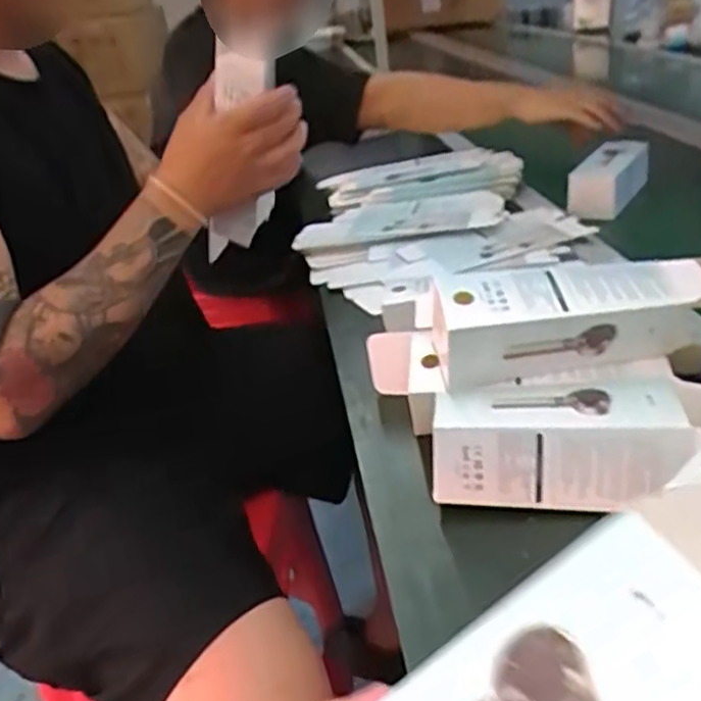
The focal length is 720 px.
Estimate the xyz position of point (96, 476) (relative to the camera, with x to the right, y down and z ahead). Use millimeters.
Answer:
(-274, 135, 771)

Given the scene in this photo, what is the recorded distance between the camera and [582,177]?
0.958m

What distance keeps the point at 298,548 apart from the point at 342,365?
0.360m

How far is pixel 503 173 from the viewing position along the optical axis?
1.078 metres

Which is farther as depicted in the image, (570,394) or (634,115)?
(634,115)

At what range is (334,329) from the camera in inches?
31.06

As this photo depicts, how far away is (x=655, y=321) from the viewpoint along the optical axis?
0.501m

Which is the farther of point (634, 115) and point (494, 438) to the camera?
point (634, 115)

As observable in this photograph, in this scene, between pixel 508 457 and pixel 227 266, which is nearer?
pixel 508 457

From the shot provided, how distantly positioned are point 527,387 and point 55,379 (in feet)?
1.319

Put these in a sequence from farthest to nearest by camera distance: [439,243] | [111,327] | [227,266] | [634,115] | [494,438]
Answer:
[227,266]
[634,115]
[439,243]
[111,327]
[494,438]

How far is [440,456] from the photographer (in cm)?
47.9

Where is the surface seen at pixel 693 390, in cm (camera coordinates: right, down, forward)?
(23.9, 2.8, 49.7)

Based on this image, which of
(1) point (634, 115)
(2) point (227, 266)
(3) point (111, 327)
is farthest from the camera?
(2) point (227, 266)

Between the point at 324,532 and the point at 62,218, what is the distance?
1.990ft

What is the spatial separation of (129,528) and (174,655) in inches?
8.01

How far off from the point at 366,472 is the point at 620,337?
0.711ft

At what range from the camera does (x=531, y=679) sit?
8.43 inches

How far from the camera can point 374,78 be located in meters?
1.259

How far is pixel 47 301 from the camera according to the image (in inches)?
24.67

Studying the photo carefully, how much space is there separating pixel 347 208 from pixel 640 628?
37.40 inches

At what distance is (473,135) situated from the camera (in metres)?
1.229

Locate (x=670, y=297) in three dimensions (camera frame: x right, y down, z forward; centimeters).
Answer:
(22.2, -3.7, 49.4)
